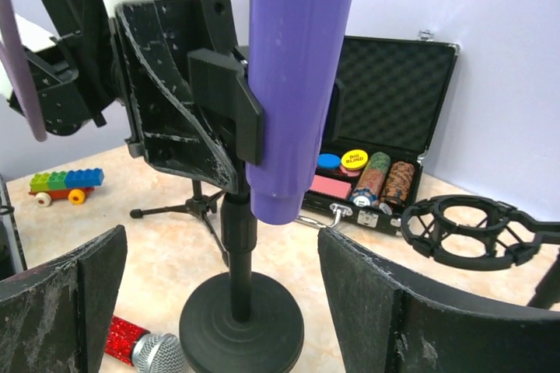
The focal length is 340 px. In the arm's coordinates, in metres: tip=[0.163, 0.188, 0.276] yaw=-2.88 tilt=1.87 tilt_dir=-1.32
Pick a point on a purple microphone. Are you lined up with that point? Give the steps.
Purple microphone: pixel (295, 26)
Going straight down, the gripper lands: below the image
Offset right in the image ≈ 0.026 m
Offset up in the image ≈ -0.003 m
Image right, in the arm's axes = (cos(yaw), sin(yaw)) = (cos(-2.88), sin(-2.88)) = (-0.966, -0.259)
Image up, in the arm's axes = (-sin(yaw), cos(yaw)) = (0.259, -0.966)
Move = offset right · image right + offset up · image up = 0.026 · (-0.966, -0.259) + (-0.003) · (0.259, -0.966) = (-0.026, -0.004) m
Goal = tip + move = (0.163, 0.188) + (-0.026, -0.004) = (0.137, 0.184) m
Length of the move = √((-0.026)² + (-0.004)²) = 0.026 m
Lined up (within 0.02 m)? 0.026 ≥ 0.02, so no
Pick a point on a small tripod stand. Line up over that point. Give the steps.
Small tripod stand: pixel (200, 205)
Going straight down, the gripper lands: below the image
Offset right in the image ≈ -0.049 m
Offset up in the image ≈ 0.337 m
Image right, in the arm's axes = (cos(yaw), sin(yaw)) = (cos(-2.88), sin(-2.88)) = (-0.966, -0.259)
Image up, in the arm's axes = (-sin(yaw), cos(yaw)) = (0.259, -0.966)
Move = offset right · image right + offset up · image up = -0.049 · (-0.966, -0.259) + 0.337 · (0.259, -0.966) = (0.135, -0.313) m
Goal = tip + move = (0.163, 0.188) + (0.135, -0.313) = (0.298, -0.125) m
Length of the move = √(0.135² + (-0.313)²) = 0.341 m
Lined up before moving (within 0.02 m)? 0.341 ≥ 0.02, so no
